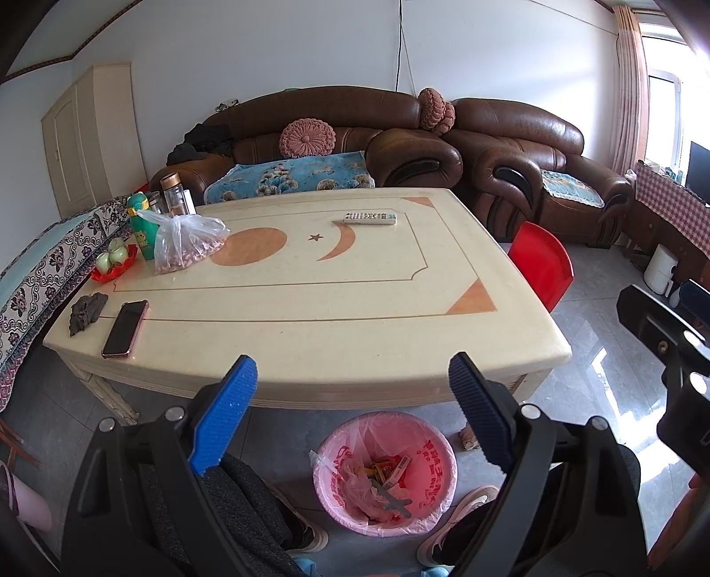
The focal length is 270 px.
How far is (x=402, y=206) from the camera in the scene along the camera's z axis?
83.7 centimetres

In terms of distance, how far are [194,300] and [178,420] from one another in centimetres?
51.8

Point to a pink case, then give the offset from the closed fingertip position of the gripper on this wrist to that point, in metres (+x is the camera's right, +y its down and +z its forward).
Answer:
[125, 327], offset (-0.476, 0.052, 0.282)

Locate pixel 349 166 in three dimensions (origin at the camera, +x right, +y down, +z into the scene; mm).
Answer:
(-29, -648, 1391)

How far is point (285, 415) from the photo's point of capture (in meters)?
0.781

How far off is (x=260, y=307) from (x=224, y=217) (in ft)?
1.780

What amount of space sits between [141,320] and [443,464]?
68.2 cm

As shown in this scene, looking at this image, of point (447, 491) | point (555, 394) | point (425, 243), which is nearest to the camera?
point (447, 491)

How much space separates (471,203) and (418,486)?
1453 millimetres

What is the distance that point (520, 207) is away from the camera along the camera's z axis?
1386 mm

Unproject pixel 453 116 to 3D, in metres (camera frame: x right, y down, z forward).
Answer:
(0.718, -1.240, 1.632)

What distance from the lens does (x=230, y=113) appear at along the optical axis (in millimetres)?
1630

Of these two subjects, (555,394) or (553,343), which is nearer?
(553,343)

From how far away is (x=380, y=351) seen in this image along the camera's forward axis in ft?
1.300

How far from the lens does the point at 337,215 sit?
78.8 centimetres

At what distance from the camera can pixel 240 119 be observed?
1630 mm

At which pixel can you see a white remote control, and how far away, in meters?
(369,217), 0.724 meters

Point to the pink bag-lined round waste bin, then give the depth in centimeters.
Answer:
(385, 473), 56.4 centimeters

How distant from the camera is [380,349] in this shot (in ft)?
1.311

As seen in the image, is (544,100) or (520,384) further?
(544,100)
